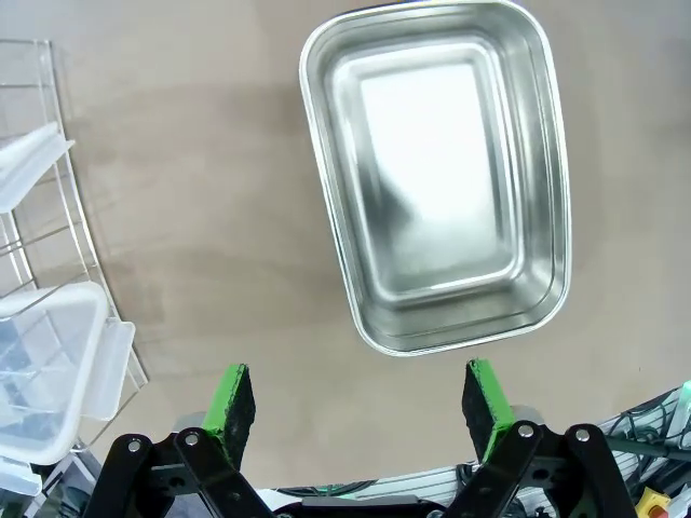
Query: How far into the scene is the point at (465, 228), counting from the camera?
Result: roughly 246 millimetres
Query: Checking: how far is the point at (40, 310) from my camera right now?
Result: roughly 231 millimetres
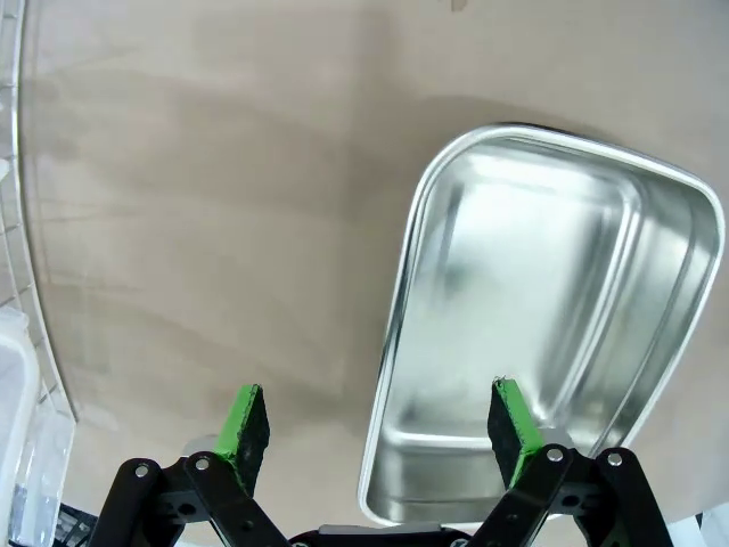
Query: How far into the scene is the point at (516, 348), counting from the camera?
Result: roughly 195 millimetres
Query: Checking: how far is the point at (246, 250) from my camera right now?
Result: roughly 176 millimetres
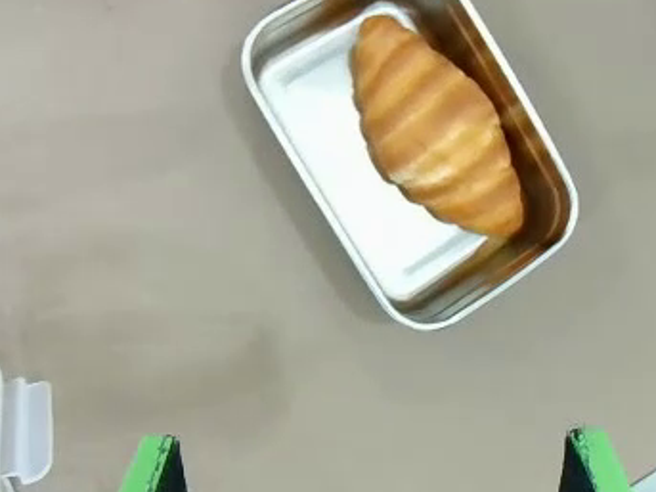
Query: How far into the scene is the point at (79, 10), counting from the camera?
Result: roughly 372 millimetres
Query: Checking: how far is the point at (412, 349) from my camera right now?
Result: roughly 407 millimetres
